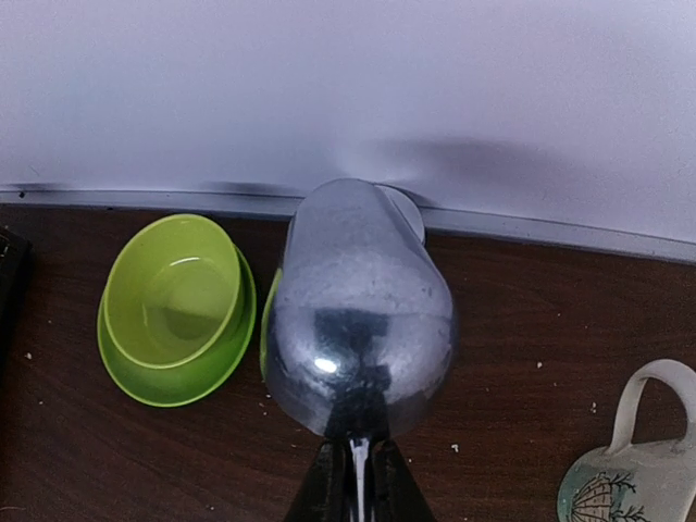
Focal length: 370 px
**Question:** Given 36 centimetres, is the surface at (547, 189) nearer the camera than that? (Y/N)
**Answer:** Y

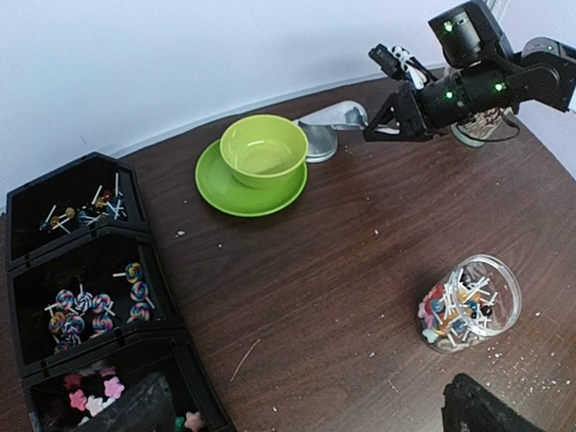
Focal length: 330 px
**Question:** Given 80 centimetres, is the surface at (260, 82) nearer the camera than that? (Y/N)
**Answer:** Y

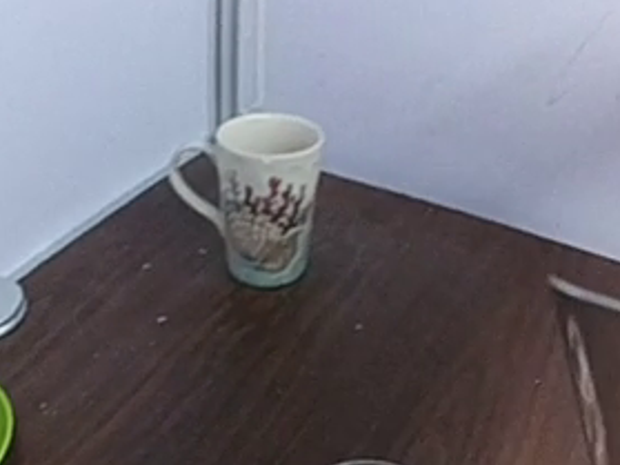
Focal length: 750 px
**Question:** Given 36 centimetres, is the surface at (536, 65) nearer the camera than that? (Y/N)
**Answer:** N

